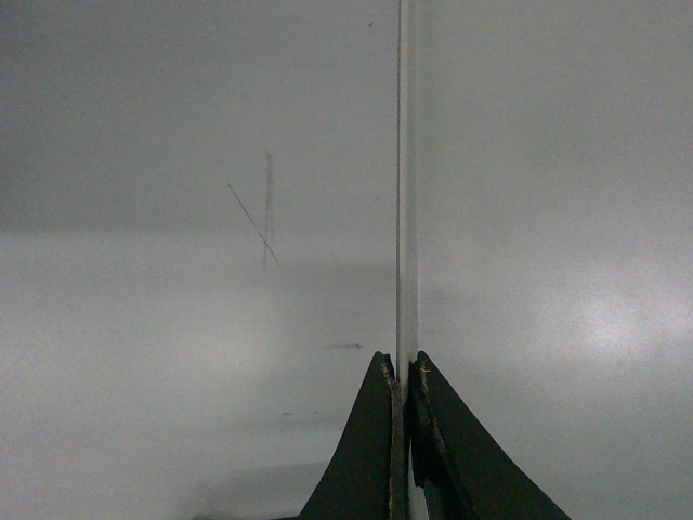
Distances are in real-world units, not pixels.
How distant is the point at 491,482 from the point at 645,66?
13.8cm

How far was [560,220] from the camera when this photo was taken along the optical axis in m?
0.124

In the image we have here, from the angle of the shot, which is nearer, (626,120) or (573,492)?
(573,492)

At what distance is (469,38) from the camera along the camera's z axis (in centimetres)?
13.1

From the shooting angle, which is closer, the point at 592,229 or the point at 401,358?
the point at 401,358

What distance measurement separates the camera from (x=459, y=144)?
4.85 inches

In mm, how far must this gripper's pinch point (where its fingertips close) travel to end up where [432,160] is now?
57

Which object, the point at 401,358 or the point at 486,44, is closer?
the point at 401,358

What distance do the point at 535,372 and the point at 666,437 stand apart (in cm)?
3.7

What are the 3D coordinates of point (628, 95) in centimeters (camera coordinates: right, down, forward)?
(8.4, -5.2, 13.3)

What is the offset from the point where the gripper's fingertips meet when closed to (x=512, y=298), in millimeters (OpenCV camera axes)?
(34, -14, 20)

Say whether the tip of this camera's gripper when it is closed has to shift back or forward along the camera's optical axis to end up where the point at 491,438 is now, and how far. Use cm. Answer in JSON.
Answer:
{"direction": "back", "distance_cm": 2.8}

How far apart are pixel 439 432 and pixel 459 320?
0.044 metres

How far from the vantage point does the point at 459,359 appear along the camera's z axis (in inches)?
4.38

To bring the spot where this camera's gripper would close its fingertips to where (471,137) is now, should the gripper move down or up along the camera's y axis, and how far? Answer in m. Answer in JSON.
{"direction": "up", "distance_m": 0.060}

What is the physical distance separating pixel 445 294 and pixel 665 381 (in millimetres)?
62

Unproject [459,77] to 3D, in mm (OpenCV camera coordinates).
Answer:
(30, -56, 129)

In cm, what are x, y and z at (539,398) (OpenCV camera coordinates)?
(4.7, 3.4, 11.0)

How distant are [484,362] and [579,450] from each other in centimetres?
3.2

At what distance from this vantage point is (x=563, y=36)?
13.5 cm

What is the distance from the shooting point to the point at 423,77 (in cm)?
12.7

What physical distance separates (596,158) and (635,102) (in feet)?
0.081

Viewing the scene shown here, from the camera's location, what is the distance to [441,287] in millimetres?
114

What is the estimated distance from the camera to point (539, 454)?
108 mm

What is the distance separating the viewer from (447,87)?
0.127m
